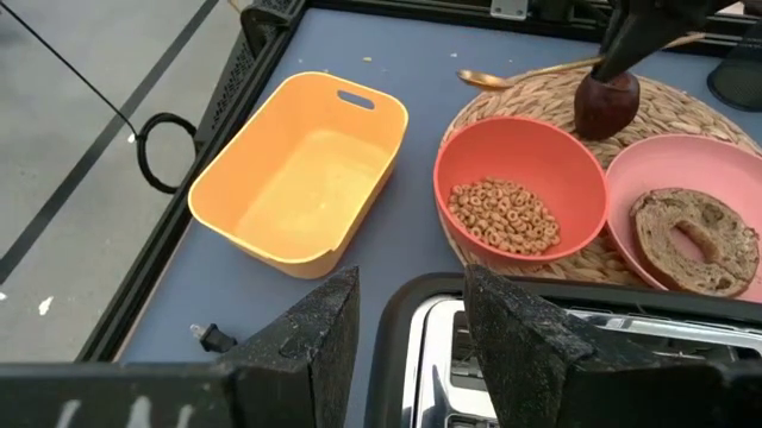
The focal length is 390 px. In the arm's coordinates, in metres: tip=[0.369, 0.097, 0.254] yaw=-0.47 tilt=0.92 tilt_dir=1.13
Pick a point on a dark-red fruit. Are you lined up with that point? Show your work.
Dark-red fruit: at (607, 101)
Going straight down, the gripper lands at: (413, 352)
Offset right in the picture: about 0.207 m
Offset up in the picture: about 0.263 m
Picture right, in the arm's axes = (cos(yaw), sin(yaw)) = (cos(-0.47), sin(-0.47)) = (0.892, -0.453)
Picture up, in the arm's axes = (-sin(yaw), cos(yaw)) = (0.453, 0.892)
Move = offset right * picture right + offset up * picture up = 0.207 * (0.892, -0.453) + 0.263 * (0.453, 0.892) = (0.304, 0.141) m
Target = tip + move = (0.369, 0.097) + (0.304, 0.141) = (0.673, 0.238) m
Length of the move = sqrt(0.304^2 + 0.141^2) = 0.335 m
Lined up (within 0.02 m)? 0.335 >= 0.02, so no
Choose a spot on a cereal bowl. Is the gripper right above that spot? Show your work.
Cereal bowl: at (514, 149)
Going straight down, the gripper lands at: (413, 352)
Offset right in the picture: about 0.114 m
Offset up in the picture: about 0.225 m
Picture right, in the arm's axes = (cos(yaw), sin(yaw)) = (cos(-0.47), sin(-0.47)) = (0.892, -0.453)
Picture up, in the arm's axes = (-sin(yaw), cos(yaw)) = (0.453, 0.892)
Move = offset right * picture right + offset up * picture up = 0.114 * (0.892, -0.453) + 0.225 * (0.453, 0.892) = (0.204, 0.149) m
Target = tip + move = (0.369, 0.097) + (0.204, 0.149) = (0.573, 0.246) m
Length of the move = sqrt(0.204^2 + 0.149^2) = 0.253 m
Lined up (within 0.02 m)? 0.253 >= 0.02, so no
